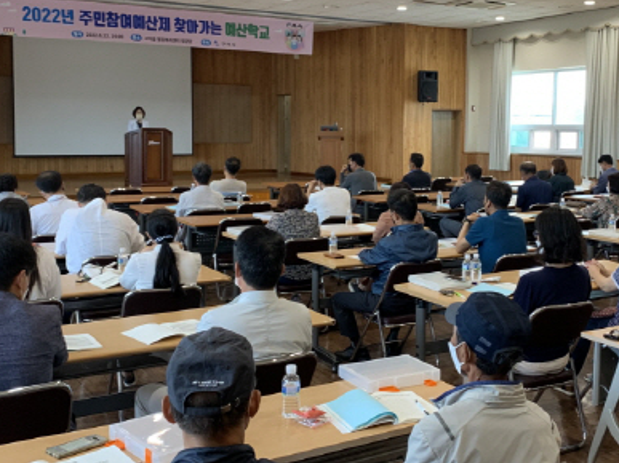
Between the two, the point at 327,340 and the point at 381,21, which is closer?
the point at 327,340

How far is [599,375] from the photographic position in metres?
3.96

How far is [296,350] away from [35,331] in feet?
3.35

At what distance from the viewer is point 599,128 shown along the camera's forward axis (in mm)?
14604

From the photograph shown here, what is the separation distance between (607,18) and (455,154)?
4.99 m

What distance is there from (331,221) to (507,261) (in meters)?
2.73

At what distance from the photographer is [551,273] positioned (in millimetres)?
4117

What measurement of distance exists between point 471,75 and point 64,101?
352 inches

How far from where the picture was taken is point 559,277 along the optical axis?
4.12 metres

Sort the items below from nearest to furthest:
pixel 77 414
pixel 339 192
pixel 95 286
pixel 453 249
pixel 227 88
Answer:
pixel 77 414 → pixel 95 286 → pixel 453 249 → pixel 339 192 → pixel 227 88

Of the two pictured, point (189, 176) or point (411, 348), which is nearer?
point (411, 348)

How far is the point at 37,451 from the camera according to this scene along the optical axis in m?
2.46

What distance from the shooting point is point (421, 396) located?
2.90 meters

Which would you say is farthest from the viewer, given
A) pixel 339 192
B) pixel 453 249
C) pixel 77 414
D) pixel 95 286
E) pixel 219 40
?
pixel 219 40

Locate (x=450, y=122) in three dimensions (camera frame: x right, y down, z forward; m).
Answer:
(3.24, -2.52, 18.08)

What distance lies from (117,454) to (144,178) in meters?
12.3

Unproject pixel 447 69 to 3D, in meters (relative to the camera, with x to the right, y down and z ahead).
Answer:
(3.06, -3.62, 17.48)

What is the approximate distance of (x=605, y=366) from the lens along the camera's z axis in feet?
13.2

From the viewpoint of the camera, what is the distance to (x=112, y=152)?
1839cm

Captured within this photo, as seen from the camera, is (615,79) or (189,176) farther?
(189,176)

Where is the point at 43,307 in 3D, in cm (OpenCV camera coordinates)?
(-99, 28, 308)

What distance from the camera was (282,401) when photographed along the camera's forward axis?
9.42 feet

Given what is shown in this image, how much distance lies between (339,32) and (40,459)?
16.8 m
